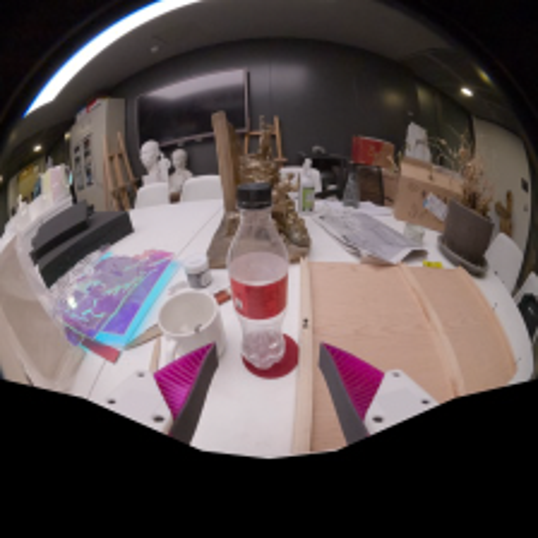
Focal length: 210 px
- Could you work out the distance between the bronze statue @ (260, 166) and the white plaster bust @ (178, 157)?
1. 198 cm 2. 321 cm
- 1
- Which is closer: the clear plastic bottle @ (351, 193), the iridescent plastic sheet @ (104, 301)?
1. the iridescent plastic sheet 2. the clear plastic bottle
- 1
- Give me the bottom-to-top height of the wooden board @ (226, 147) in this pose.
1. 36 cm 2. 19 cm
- 1
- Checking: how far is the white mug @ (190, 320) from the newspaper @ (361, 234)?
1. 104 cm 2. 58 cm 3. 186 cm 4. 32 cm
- 2
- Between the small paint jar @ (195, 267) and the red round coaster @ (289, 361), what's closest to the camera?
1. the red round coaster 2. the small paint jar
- 1
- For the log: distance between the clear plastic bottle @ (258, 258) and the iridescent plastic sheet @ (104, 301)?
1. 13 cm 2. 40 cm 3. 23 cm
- 2
